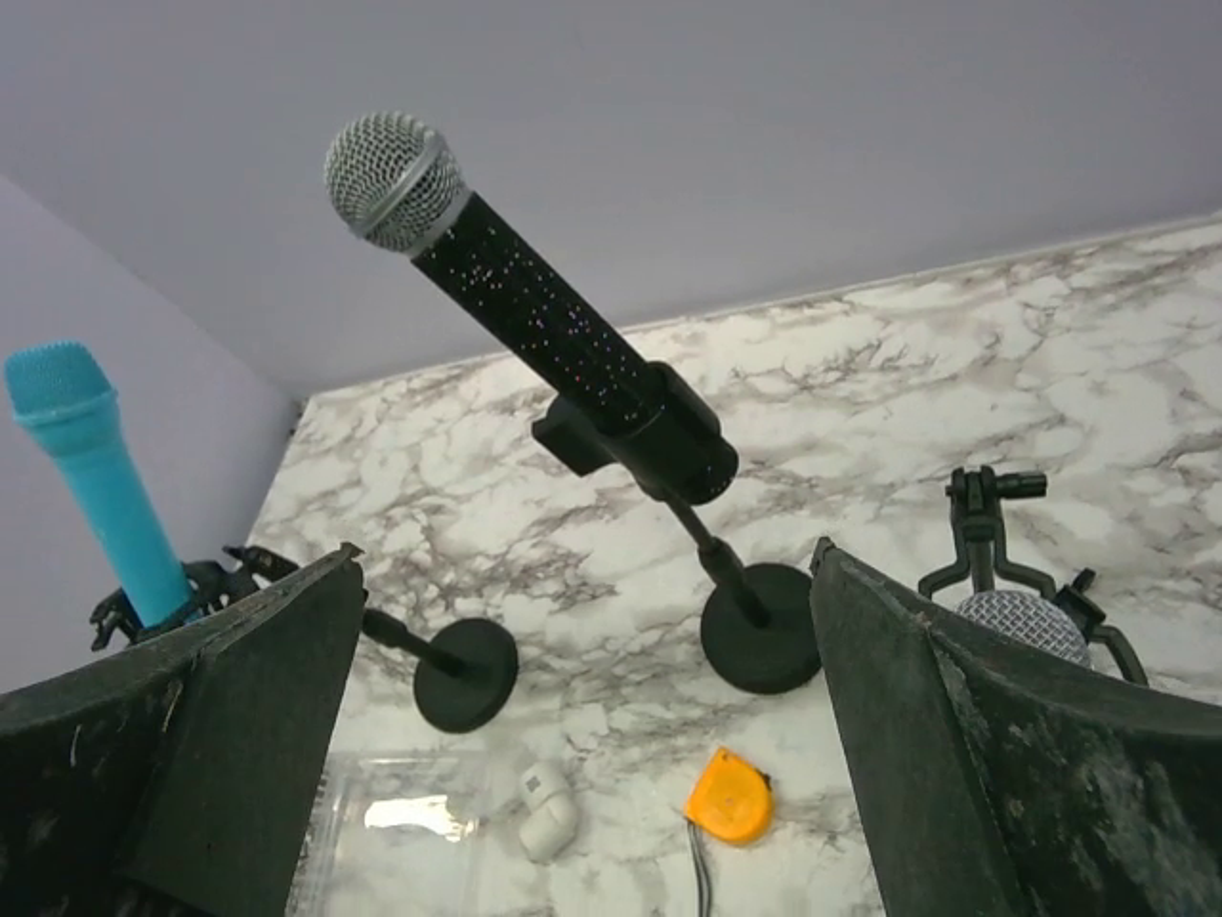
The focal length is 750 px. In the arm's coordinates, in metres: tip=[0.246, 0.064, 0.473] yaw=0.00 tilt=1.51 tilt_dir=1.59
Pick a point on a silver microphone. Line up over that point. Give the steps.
Silver microphone: pixel (1020, 616)
Spot straight below the gripper: (891, 870)
Offset right in the image ≈ 0.091 m
Offset up in the image ≈ 0.039 m
Image right, in the arm's axes = (cos(yaw), sin(yaw)) = (cos(0.00), sin(0.00)) = (1.000, 0.000)
Image up, in the arm's axes = (-sin(yaw), cos(yaw)) = (0.000, 1.000)
Move = offset right × image right + offset up × image up = 0.091 × (1.000, 0.000) + 0.039 × (0.000, 1.000) = (0.091, 0.039) m
New position = tip + move = (0.246, 0.064) + (0.091, 0.039) = (0.337, 0.103) m
Distance to move = √(0.091² + 0.039²) = 0.099 m
Lined up before the move (within 0.02 m)? 0.099 ≥ 0.02, so no
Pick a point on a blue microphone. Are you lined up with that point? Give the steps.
Blue microphone: pixel (65, 402)
Spot straight below the gripper: (891, 870)
Offset right in the image ≈ -0.330 m
Offset up in the image ≈ 0.192 m
Image right, in the arm's axes = (cos(yaw), sin(yaw)) = (cos(0.00), sin(0.00)) = (1.000, 0.000)
Image up, in the arm's axes = (-sin(yaw), cos(yaw)) = (0.000, 1.000)
Move = offset right × image right + offset up × image up = -0.330 × (1.000, 0.000) + 0.192 × (0.000, 1.000) = (-0.330, 0.192) m
New position = tip + move = (0.246, 0.064) + (-0.330, 0.192) = (-0.084, 0.256) m
Distance to move = √((-0.330)² + 0.192²) = 0.382 m
Lined up (within 0.02 m)? 0.382 ≥ 0.02, so no
